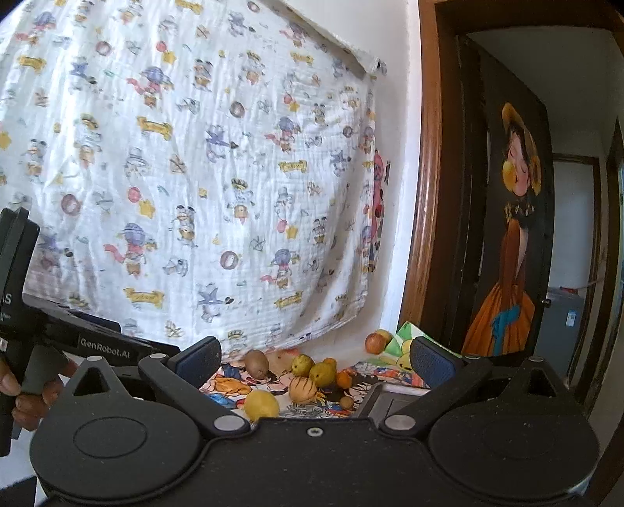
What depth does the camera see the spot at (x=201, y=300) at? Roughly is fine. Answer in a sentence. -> I'd say 507mm.
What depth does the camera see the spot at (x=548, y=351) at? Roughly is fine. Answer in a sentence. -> I'd say 1454mm.
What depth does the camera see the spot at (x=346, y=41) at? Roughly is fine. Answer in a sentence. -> I'd say 630mm.
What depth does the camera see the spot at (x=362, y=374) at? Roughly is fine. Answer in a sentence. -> I'd say 678mm.
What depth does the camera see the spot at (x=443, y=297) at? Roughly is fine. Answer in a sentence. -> I'd say 965mm.
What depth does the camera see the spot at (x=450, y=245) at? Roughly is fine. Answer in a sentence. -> I'd say 939mm.
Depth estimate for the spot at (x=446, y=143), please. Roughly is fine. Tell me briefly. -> Maybe 852mm.
